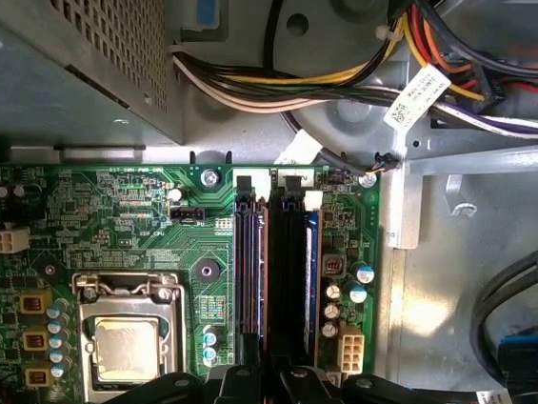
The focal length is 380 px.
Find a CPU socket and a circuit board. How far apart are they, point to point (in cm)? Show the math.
CPU socket: at (130, 311), depth ≈ 17.6 cm
Circuit board: at (69, 270), depth ≈ 17.8 cm
Difference across the image ≈ 3.6 cm
Depth difference = 17.8 - 17.6 = 0.2 cm
Straight-line distance = √(difference across the image² + depth difference²) = √(3.6² + 0.2²) = 3.6 cm
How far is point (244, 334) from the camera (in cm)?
15.4
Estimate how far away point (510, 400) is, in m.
0.166
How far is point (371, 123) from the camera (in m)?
0.179
